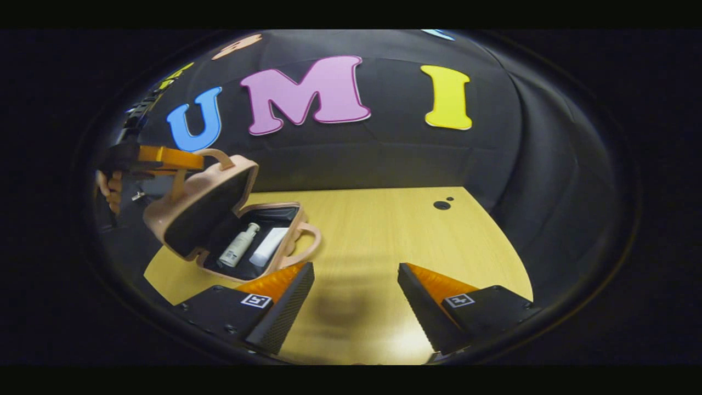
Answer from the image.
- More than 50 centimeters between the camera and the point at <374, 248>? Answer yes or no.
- no
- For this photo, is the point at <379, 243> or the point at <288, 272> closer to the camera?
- It's the point at <288, 272>.
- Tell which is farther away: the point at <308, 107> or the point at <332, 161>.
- The point at <332, 161>, I'd say.
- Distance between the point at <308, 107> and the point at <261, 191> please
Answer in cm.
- 44.1 centimeters
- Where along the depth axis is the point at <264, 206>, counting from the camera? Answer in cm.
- Depth: 44.5 centimeters.
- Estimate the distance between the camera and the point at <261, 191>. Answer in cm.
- Depth: 62.0 centimeters.
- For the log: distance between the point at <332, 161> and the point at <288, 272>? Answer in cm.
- I'd say 44.2 centimeters.
